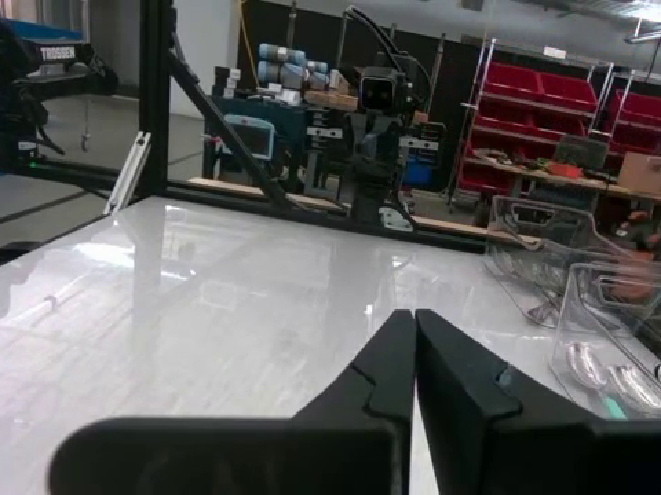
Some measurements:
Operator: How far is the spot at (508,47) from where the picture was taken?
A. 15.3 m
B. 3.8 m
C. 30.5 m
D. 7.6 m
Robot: B
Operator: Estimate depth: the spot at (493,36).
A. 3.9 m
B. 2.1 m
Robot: A
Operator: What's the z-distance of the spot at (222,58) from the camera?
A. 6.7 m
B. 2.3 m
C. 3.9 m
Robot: C
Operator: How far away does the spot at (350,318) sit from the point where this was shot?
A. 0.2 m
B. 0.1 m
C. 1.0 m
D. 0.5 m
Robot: D
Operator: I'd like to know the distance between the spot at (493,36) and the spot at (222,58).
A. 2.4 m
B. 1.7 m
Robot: A
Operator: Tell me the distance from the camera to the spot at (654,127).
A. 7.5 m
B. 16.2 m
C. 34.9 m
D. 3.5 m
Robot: D
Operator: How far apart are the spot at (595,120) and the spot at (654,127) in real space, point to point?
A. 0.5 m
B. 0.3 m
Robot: A
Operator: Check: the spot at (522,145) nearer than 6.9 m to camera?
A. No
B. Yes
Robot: B
